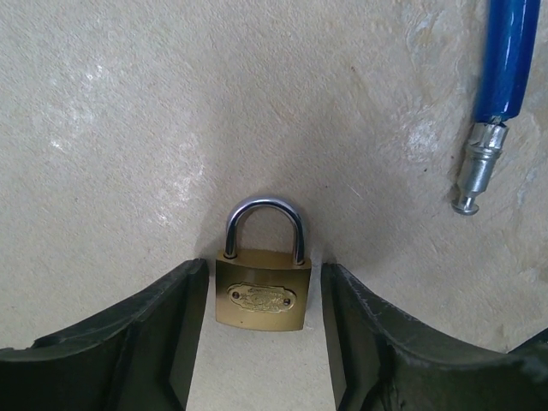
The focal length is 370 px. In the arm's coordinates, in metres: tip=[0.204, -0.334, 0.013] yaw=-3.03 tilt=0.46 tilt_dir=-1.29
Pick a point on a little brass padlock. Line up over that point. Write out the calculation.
Little brass padlock: at (263, 277)
Spot straight below the gripper: (263, 269)
Gap right in the image ≈ 0.001 m
Gap up in the image ≈ 0.001 m
Image right, in the arm's axes = (cos(yaw), sin(yaw)) = (cos(-3.03), sin(-3.03)) = (-0.994, -0.111)
Image up, in the arm's axes = (-sin(yaw), cos(yaw)) = (0.111, -0.994)
Move = gap right × image right + gap up × image up = 0.001 × (-0.994, -0.111) + 0.001 × (0.111, -0.994) = (-0.001, -0.001) m
New position = tip + move = (0.204, -0.334) + (-0.001, -0.001) = (0.203, -0.335) m
Distance to move = √((-0.001)² + (-0.001)²) = 0.001 m
Lined up to begin with (within 0.02 m)? 0.001 < 0.02, so yes
